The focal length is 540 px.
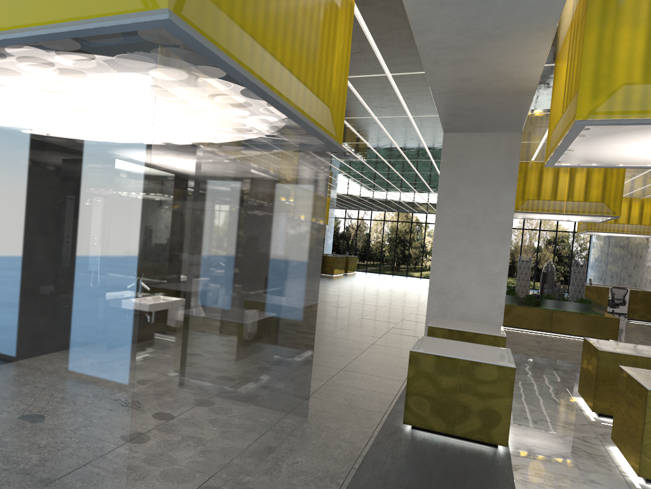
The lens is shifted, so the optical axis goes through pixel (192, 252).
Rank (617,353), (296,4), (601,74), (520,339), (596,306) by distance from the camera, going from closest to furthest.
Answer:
(296,4) → (601,74) → (617,353) → (520,339) → (596,306)

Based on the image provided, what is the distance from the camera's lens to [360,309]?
855 inches

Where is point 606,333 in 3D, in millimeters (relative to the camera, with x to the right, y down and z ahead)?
(13723, 2698, 18062)

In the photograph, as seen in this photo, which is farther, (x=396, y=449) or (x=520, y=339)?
(x=520, y=339)

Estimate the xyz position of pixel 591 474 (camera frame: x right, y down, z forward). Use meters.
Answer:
(4.85, 2.70, 6.62)

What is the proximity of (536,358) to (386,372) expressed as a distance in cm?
586

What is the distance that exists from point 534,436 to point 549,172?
550 inches

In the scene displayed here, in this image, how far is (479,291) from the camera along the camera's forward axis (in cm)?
1254

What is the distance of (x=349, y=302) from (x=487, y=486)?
18335 mm

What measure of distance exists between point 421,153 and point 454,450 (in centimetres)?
1400

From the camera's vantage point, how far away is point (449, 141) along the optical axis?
12839 mm

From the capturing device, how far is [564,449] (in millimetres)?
7396

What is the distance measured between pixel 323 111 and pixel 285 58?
1.57 metres

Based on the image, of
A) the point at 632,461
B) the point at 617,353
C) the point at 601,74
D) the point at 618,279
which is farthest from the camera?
the point at 618,279

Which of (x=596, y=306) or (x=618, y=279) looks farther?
(x=618, y=279)

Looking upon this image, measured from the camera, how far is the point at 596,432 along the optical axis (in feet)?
27.1

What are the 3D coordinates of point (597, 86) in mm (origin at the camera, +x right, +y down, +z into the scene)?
(4551, -1872, 6108)

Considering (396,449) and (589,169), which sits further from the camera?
(589,169)

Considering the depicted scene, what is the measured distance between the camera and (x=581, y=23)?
650 cm

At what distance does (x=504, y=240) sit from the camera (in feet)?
40.4

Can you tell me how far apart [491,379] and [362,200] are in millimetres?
35011

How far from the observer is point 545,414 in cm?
904

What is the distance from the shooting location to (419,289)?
35225 millimetres
